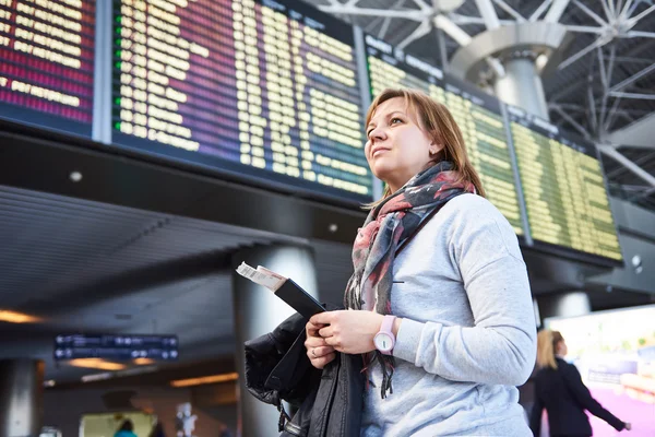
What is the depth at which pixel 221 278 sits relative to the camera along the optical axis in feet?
23.5

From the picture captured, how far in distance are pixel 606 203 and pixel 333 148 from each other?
17.5 feet

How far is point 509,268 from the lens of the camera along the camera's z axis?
1.11 metres

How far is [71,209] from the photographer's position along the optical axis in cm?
470

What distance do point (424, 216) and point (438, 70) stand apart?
5.74m

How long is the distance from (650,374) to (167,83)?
362 centimetres

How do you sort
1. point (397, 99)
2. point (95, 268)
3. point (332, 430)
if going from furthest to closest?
1. point (95, 268)
2. point (397, 99)
3. point (332, 430)

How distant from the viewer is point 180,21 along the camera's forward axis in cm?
414

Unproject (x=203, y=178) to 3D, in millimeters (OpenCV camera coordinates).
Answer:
(-815, -262, 4023)

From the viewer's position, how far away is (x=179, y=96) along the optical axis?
3.94 metres

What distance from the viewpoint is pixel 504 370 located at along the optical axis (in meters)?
1.08

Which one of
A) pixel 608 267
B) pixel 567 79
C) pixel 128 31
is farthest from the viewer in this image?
pixel 567 79

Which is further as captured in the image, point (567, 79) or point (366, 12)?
point (567, 79)

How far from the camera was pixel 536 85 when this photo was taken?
10648 millimetres

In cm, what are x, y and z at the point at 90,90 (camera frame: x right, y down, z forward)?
(-137, -74, 353)

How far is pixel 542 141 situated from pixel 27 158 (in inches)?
242

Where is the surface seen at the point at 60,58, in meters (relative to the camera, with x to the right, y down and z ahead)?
(-1.51, -0.90, 3.46)

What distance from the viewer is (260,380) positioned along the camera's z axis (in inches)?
54.3

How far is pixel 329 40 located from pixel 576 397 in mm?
3400

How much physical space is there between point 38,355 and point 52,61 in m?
10.6

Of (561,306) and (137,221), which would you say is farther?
(561,306)

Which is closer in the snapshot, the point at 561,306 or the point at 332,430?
the point at 332,430

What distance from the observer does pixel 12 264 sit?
6.04 m
